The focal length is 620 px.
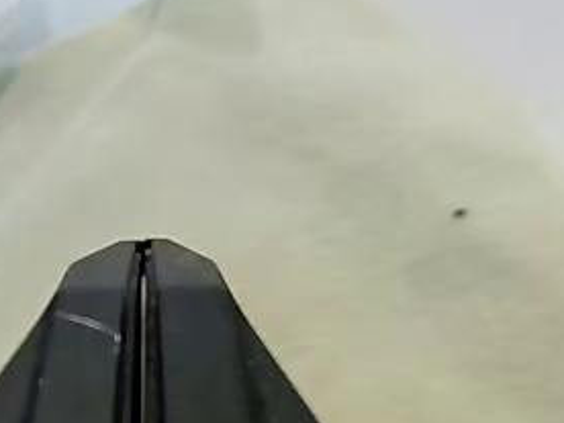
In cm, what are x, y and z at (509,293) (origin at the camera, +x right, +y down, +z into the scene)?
(3.1, 1.2, 9.6)

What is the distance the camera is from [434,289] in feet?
0.328

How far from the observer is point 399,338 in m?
0.097

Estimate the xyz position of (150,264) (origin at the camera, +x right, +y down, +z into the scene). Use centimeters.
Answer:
(-1.8, 0.7, 8.5)

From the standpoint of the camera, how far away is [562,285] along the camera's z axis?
9.4cm

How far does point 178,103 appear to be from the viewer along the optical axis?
0.160m

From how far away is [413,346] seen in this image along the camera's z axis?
96 millimetres

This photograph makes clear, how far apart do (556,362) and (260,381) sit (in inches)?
1.70

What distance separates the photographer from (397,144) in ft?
0.385

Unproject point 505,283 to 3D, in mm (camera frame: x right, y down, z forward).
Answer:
(31, 10, 97)

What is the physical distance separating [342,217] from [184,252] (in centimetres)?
3.4

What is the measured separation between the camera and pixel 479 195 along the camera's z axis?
4.17 inches

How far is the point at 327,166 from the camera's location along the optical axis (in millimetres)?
121

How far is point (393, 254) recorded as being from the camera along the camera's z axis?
0.345ft

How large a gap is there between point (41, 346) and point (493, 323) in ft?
0.205
